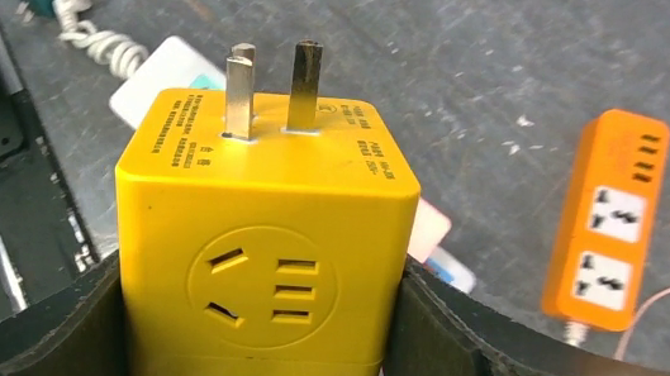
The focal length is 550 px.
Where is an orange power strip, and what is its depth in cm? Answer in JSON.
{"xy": [613, 195], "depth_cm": 38.9}
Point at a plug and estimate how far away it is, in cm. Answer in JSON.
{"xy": [266, 182], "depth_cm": 10.3}
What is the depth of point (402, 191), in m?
0.104
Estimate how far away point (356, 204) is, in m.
0.103
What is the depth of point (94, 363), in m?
0.099
